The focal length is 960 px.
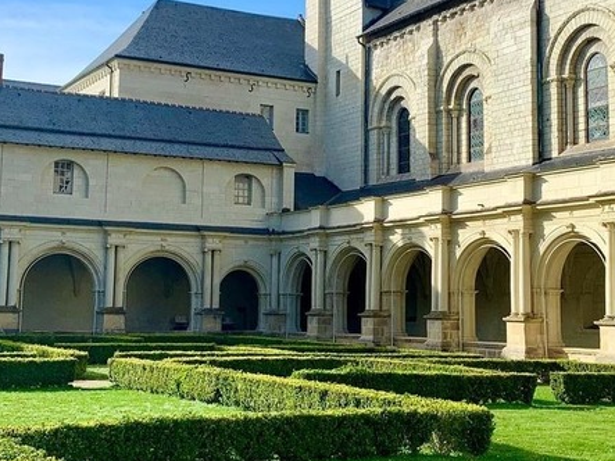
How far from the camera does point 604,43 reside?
29.7 m

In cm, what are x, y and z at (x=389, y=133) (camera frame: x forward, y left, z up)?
(4067, -349, 411)

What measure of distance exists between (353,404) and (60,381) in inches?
375

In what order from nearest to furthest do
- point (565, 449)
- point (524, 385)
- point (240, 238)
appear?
point (565, 449)
point (524, 385)
point (240, 238)

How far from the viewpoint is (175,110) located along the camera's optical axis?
136 ft

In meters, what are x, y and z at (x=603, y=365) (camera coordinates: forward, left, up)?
(21.03, -6.55, -3.00)

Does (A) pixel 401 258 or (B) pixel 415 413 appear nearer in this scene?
(B) pixel 415 413

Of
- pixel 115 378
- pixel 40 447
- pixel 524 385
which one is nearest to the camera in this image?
pixel 40 447

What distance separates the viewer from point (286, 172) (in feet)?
137

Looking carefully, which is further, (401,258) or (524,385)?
(401,258)

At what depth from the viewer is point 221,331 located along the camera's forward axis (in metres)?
39.7

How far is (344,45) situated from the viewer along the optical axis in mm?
44118

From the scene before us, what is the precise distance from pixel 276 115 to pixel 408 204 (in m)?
14.5

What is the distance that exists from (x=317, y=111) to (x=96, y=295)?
15.1 m

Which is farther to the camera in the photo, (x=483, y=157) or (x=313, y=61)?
(x=313, y=61)

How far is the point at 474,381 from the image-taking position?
17002 millimetres

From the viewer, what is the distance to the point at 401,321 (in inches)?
1349

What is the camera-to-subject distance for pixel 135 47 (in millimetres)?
44183

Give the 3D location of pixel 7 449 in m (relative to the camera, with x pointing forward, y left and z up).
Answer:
(8.73, 2.70, -1.97)

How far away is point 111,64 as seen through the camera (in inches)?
1740

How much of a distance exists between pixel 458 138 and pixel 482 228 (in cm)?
705

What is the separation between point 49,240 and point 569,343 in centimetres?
1975

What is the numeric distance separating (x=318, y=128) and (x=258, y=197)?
22.0 ft
